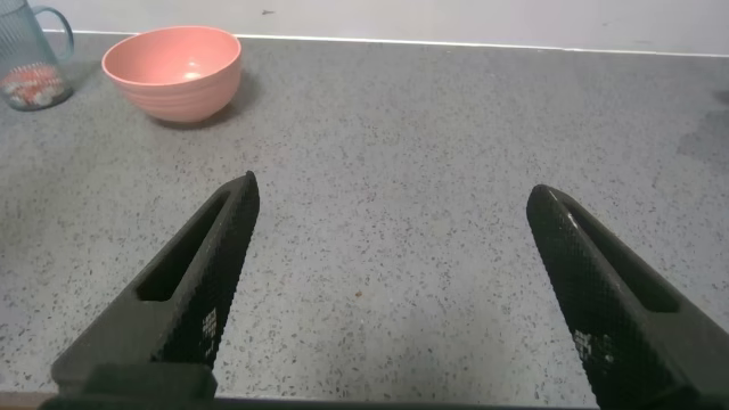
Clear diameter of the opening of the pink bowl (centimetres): 14 cm
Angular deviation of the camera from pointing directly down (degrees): 43°
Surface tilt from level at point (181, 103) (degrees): 72°
